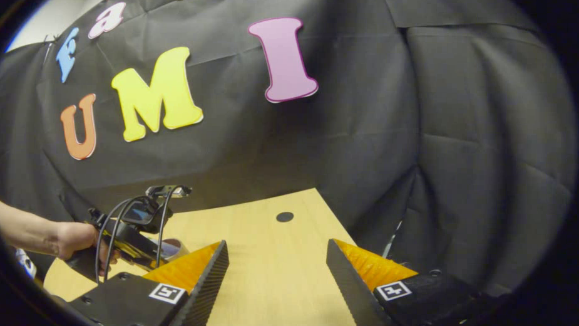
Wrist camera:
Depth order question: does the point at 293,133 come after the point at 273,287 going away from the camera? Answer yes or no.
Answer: Yes.
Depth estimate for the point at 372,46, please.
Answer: 53.6 cm.
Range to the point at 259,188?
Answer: 67.7 cm.
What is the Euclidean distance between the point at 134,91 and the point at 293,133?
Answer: 57.3 cm.
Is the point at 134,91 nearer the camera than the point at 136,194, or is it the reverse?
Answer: The point at 134,91.
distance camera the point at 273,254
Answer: 43.8 cm.
